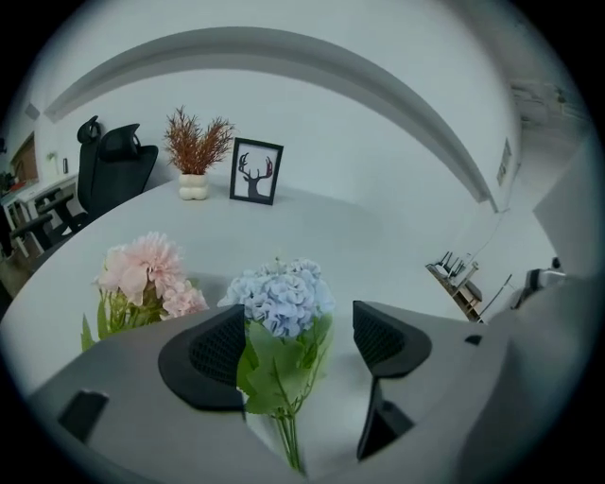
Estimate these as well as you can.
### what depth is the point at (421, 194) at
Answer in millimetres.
854

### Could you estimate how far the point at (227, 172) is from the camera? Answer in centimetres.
63.3

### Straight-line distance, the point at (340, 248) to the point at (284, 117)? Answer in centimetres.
65.7

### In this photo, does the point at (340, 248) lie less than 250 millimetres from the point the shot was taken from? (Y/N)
N

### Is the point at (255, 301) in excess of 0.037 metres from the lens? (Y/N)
Y

